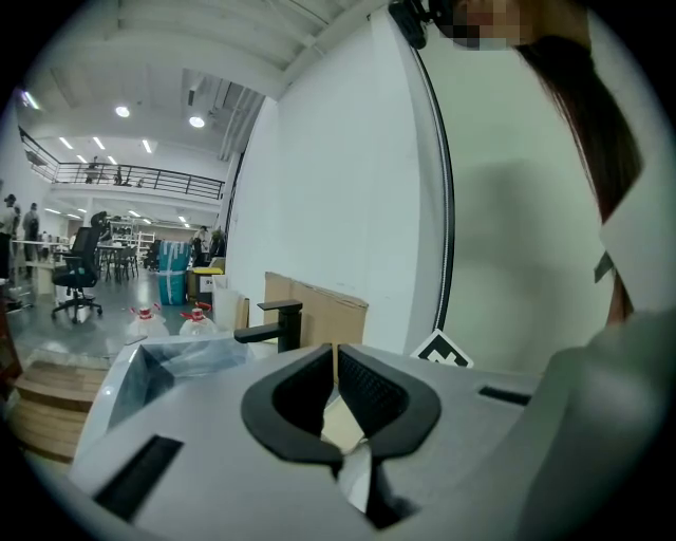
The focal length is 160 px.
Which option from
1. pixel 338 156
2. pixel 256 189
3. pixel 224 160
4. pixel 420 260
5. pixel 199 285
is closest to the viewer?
pixel 420 260

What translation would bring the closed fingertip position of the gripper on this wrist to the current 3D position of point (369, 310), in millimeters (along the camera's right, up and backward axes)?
(57, -32, -200)

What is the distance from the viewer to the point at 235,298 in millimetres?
1146

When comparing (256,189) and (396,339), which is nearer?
(396,339)

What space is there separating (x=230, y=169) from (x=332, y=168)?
6044 millimetres

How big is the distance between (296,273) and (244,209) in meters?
1.216

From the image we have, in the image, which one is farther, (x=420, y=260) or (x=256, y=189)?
(x=256, y=189)

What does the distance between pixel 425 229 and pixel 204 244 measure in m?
5.475

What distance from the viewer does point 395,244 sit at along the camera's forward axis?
0.277 m

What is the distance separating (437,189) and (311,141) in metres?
0.570

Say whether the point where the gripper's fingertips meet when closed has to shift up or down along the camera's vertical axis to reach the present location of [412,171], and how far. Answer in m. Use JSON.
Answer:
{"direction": "up", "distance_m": 0.231}

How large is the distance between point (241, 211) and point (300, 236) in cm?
131.7

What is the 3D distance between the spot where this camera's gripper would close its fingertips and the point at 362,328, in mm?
223

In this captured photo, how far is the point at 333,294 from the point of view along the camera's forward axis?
383 mm

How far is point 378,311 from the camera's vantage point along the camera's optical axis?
0.294m

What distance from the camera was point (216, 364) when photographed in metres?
0.405

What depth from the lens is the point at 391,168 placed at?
0.284 meters

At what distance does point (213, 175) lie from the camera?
433.3 centimetres

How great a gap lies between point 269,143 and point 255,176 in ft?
1.058

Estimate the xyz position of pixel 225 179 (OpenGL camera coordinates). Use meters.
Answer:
(-4.015, 3.201, -4.616)

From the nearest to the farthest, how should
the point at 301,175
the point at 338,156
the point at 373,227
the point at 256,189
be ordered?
the point at 373,227 < the point at 338,156 < the point at 301,175 < the point at 256,189

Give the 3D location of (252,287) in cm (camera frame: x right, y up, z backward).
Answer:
(-54.7, -13.3, -96.5)

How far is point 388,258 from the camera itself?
0.288 meters

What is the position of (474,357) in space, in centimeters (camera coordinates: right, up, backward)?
(37.4, -24.5, -31.7)

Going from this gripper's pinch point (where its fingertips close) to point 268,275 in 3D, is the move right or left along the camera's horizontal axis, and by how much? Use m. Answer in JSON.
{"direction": "left", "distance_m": 0.334}

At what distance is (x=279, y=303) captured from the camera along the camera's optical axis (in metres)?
0.355

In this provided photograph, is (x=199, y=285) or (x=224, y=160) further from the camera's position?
(x=224, y=160)
